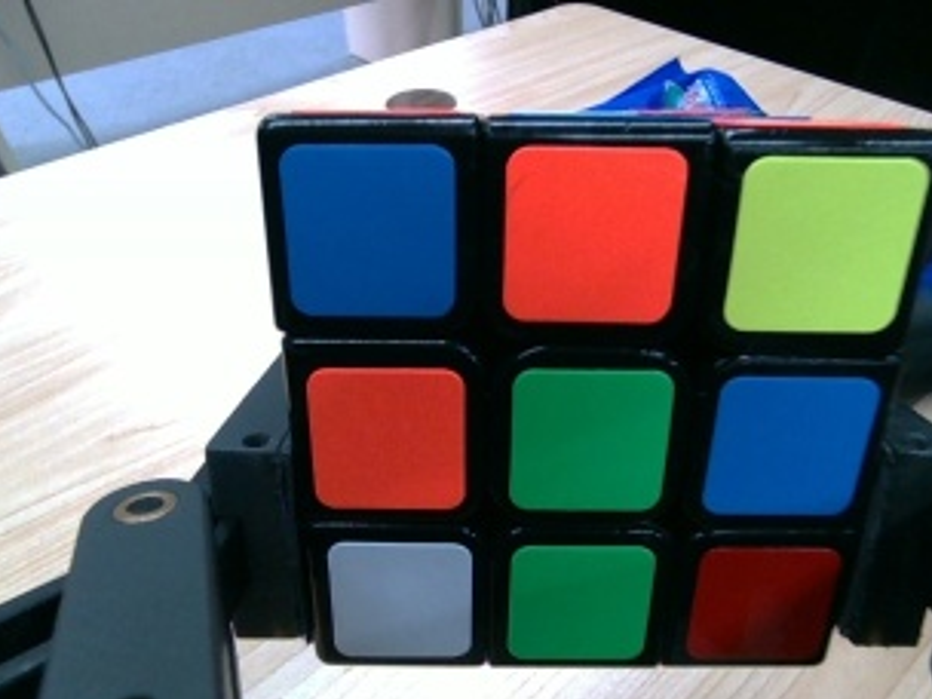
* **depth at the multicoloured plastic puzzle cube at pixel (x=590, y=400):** 6.8 cm
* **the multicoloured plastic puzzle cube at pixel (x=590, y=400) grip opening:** 6.2 cm
